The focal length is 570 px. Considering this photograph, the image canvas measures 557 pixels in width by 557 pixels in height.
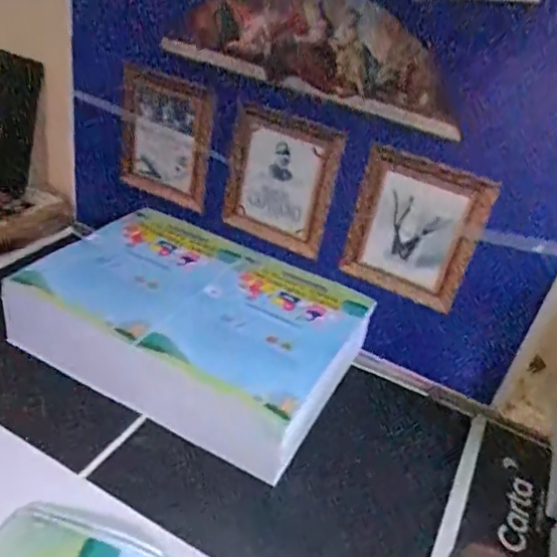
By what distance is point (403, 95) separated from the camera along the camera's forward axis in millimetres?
577

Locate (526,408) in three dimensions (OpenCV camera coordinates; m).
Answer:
(0.269, 0.141, 0.621)

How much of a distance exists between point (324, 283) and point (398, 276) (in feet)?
0.293

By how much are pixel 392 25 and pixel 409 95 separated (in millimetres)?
68

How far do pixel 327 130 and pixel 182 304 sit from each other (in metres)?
0.235

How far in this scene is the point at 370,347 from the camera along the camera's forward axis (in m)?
0.657

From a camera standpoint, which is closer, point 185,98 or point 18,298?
point 18,298

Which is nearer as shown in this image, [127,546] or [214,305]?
[127,546]

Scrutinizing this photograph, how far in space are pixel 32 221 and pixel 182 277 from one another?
10.42 inches

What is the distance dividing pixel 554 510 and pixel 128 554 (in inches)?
14.64

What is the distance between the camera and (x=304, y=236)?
0.673 meters

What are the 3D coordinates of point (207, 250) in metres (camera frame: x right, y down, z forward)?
(-0.085, -0.033, 0.683)

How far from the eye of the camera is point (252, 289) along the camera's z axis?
0.629m

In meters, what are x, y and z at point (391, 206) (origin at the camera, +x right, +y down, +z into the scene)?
(0.120, -0.076, 0.606)

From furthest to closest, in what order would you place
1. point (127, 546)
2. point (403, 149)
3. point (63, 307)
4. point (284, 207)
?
point (284, 207), point (403, 149), point (63, 307), point (127, 546)

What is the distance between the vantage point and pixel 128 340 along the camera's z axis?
1.711ft

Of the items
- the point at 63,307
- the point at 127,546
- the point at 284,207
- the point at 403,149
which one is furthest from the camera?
the point at 284,207

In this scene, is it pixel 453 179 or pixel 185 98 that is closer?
pixel 453 179

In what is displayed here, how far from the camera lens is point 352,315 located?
1.977 ft

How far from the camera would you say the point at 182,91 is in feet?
2.430

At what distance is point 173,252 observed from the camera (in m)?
0.662

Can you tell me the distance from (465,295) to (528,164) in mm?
150

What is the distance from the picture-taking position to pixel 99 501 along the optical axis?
455mm
